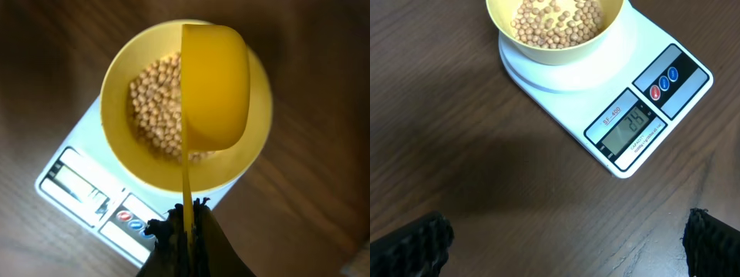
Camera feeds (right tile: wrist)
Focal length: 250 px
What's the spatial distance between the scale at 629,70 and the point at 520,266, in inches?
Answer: 8.6 in.
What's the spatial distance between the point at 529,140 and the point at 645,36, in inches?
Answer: 6.5 in.
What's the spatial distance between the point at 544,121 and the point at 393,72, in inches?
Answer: 7.3 in.
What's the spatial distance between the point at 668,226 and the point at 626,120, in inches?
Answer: 4.3 in.
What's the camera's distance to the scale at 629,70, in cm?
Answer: 25.3 cm.
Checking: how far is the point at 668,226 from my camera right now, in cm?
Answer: 23.1 cm.
